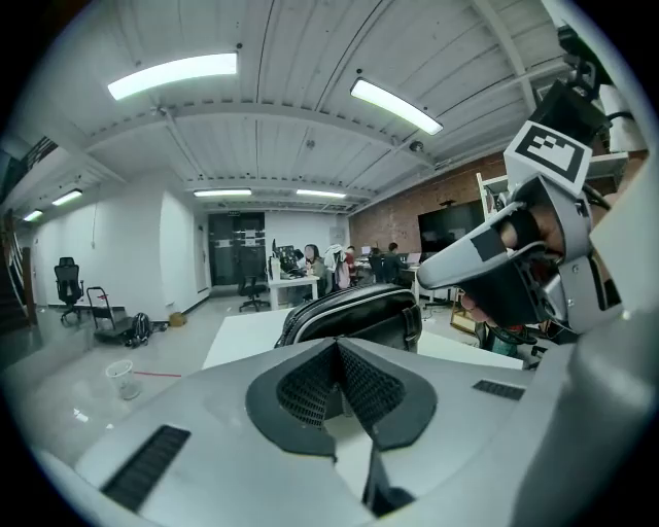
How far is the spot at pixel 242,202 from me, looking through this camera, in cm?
around 373.6 centimetres

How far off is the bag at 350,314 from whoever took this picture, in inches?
around 7.1 inches

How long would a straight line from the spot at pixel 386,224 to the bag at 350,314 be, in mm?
around 4070 millimetres

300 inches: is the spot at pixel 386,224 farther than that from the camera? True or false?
false

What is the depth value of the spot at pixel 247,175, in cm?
around 276.3 centimetres

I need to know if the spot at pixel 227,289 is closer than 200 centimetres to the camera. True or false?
false

